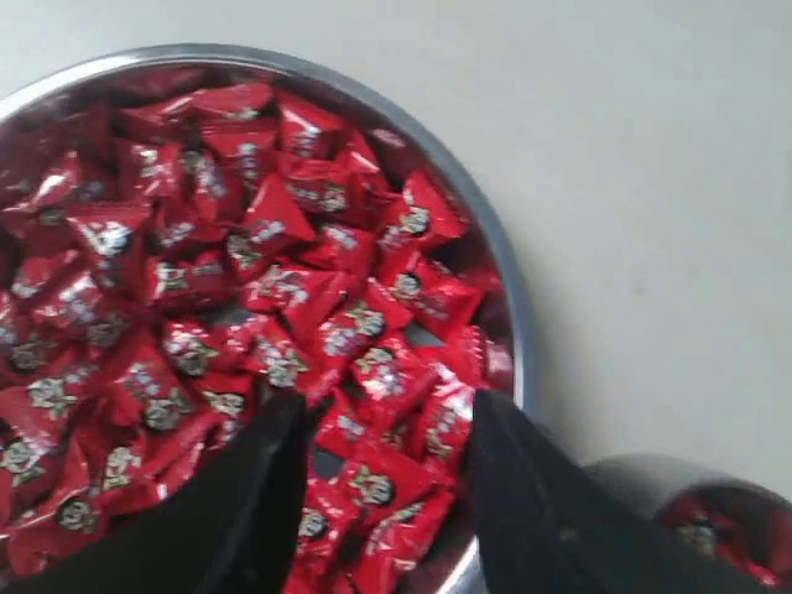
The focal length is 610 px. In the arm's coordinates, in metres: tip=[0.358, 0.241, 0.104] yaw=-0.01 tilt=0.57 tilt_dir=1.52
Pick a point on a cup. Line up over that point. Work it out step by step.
Cup: at (693, 514)
Where the gripper would land: (379, 419)
Gap right in the picture ≈ 0.097 m
Gap up in the picture ≈ -0.026 m
Picture right, in the arm's axes = (cos(yaw), sin(yaw)) = (cos(-0.01), sin(-0.01)) = (1.000, -0.010)
Picture up, in the arm's axes = (-sin(yaw), cos(yaw)) = (0.010, 1.000)
Move = gap right * picture right + gap up * picture up = 0.097 * (1.000, -0.010) + (-0.026) * (0.010, 1.000) = (0.097, -0.027) m
New position = tip + move = (0.358, 0.241) + (0.097, -0.027) = (0.455, 0.214) m
Distance to move = sqrt(0.097^2 + (-0.027)^2) = 0.101 m
Already lined up (within 0.02 m)? 0.101 >= 0.02, so no
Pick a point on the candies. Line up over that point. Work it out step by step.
Candies: at (248, 285)
Where the gripper would land: (379, 419)
Gap right in the picture ≈ -0.053 m
Gap up in the picture ≈ 0.051 m
Picture right, in the arm's axes = (cos(yaw), sin(yaw)) = (cos(-0.01), sin(-0.01)) = (1.000, -0.010)
Picture up, in the arm's axes = (-sin(yaw), cos(yaw)) = (0.010, 1.000)
Move = gap right * picture right + gap up * picture up = -0.053 * (1.000, -0.010) + 0.051 * (0.010, 1.000) = (-0.052, 0.052) m
New position = tip + move = (0.358, 0.241) + (-0.052, 0.052) = (0.306, 0.293) m
Distance to move = sqrt((-0.052)^2 + 0.052^2) = 0.074 m
Already lined up (within 0.02 m)? 0.074 >= 0.02, so no
